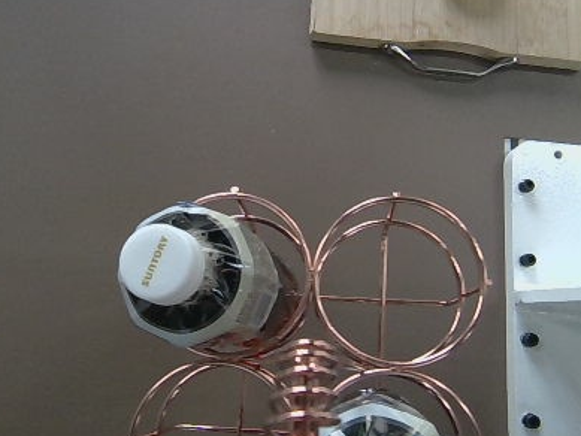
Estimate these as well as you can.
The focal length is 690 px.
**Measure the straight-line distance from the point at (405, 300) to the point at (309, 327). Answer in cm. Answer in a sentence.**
Taking depth into account, the point at (405, 300) and the point at (309, 327) are 7.9 cm apart.

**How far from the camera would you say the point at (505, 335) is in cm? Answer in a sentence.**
The z-distance from the camera to the point at (505, 335) is 56.0 cm.

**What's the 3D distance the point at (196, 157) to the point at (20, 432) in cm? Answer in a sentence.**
The point at (196, 157) and the point at (20, 432) are 24.1 cm apart.

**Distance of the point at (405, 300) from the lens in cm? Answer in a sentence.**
The distance from the camera to the point at (405, 300) is 55.3 cm.

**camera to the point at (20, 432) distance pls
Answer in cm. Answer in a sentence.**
The z-distance from the camera to the point at (20, 432) is 49.0 cm.

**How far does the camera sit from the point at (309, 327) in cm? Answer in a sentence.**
In camera coordinates, the point at (309, 327) has a depth of 53.7 cm.

